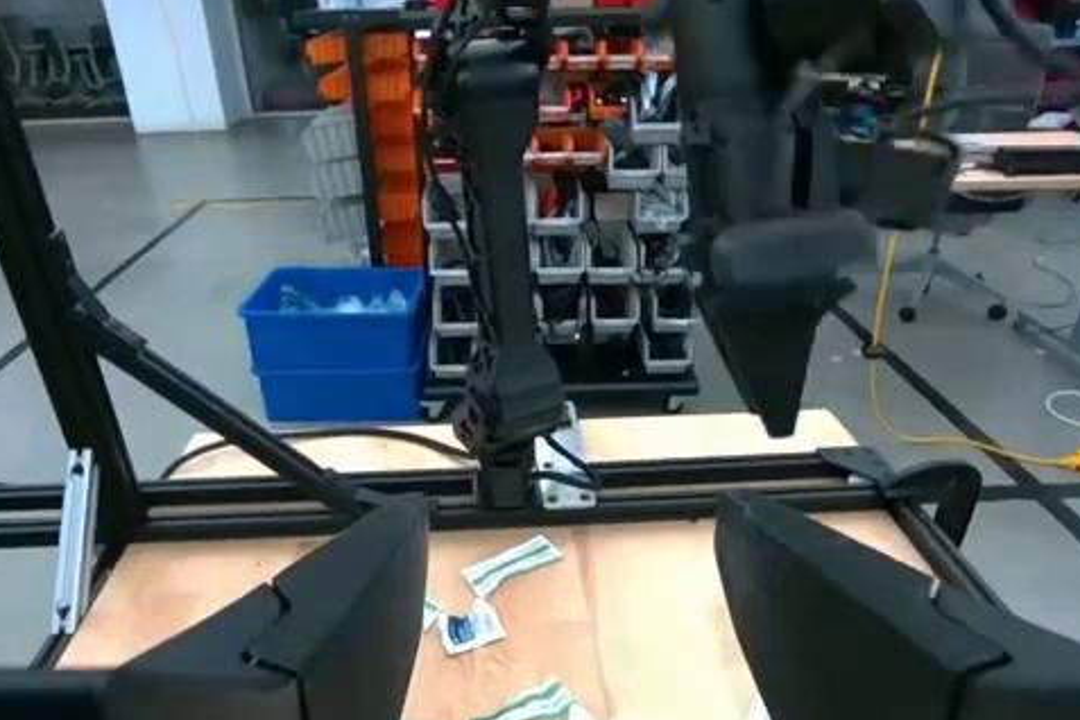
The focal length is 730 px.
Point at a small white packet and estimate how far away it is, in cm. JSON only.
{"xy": [467, 630], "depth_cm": 58.5}
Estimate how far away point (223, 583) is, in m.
0.639
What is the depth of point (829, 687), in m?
0.076
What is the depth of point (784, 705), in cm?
8.5
